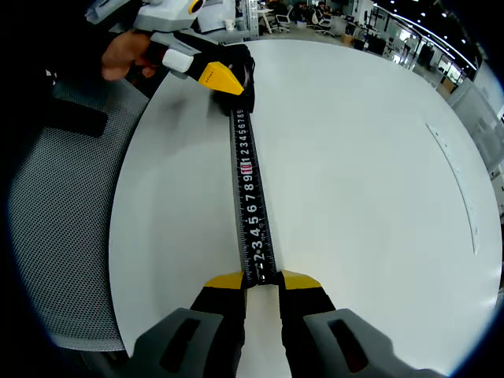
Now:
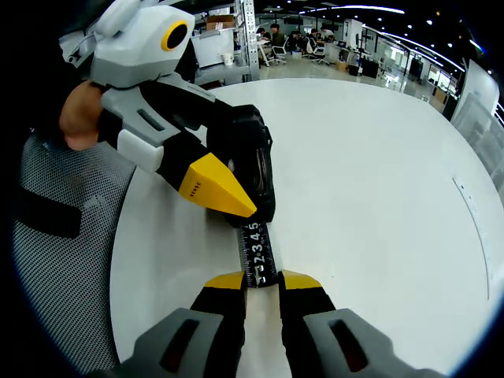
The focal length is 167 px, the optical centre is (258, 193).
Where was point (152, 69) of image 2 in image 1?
[181, 23]
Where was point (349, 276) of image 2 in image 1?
[309, 151]
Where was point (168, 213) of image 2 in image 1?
[177, 119]
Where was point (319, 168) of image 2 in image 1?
[292, 91]
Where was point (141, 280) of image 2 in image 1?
[148, 165]
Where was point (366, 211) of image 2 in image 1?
[327, 117]
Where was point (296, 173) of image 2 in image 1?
[274, 93]
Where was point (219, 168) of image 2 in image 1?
[218, 69]
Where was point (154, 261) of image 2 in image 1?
[162, 148]
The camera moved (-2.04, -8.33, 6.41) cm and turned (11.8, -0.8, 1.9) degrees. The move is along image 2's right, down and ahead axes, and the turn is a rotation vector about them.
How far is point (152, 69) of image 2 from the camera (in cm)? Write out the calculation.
Same point in image 1: (181, 23)
Lens distortion: too large to triangulate
Depth: about 8.1 cm
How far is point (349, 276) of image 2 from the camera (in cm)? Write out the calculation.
Same point in image 1: (309, 151)
Lens distortion: too large to triangulate
Depth: about 11.5 cm
